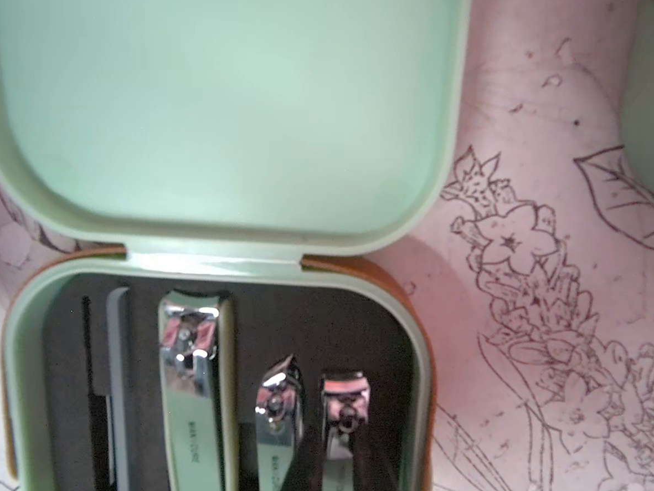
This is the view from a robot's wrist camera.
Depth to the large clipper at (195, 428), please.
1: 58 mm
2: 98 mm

2

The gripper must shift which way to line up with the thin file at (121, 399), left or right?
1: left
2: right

1

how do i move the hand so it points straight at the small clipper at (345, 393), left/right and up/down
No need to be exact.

2 mm to the right, then 8 mm up.

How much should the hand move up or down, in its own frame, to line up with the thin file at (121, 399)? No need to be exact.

5 mm up.

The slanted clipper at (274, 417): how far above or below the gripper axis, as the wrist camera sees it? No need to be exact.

3 mm up.

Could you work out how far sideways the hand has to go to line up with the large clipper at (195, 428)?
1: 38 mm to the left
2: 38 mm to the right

1

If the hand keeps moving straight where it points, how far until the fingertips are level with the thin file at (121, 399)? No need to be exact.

9 mm.

